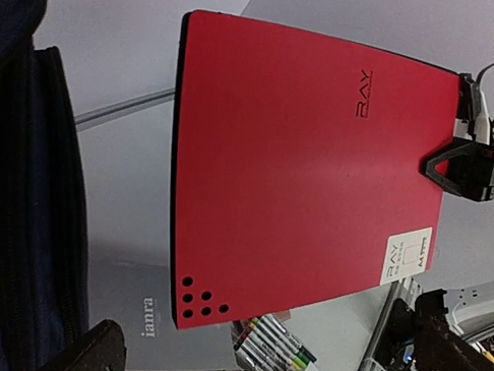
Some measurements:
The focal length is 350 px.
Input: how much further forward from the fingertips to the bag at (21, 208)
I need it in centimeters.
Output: 3.0 cm
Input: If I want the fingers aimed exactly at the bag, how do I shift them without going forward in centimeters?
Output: Left 10.0 cm and up 2.4 cm
